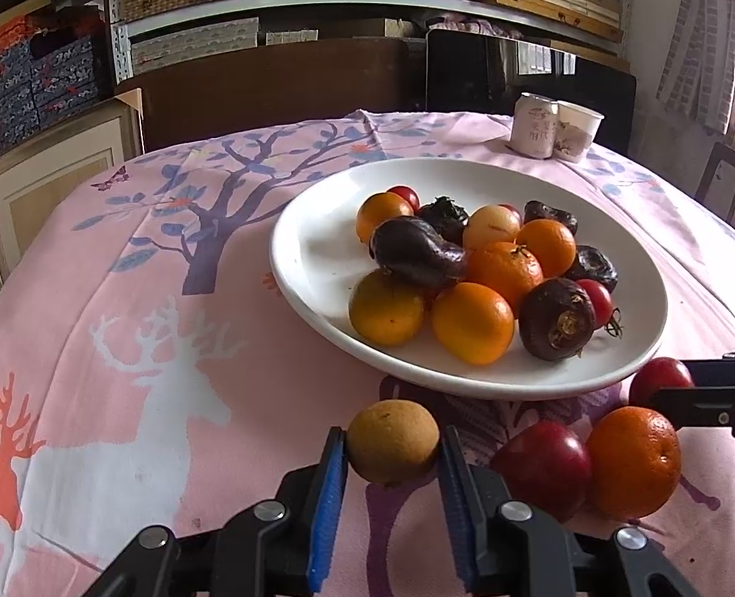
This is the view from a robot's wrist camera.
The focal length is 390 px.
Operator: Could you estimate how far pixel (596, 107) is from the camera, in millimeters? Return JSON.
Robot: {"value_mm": 1195}
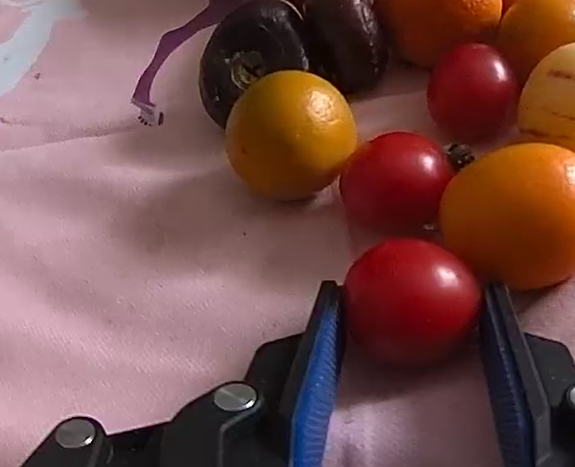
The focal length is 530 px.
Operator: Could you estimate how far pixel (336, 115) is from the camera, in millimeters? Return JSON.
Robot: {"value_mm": 145}
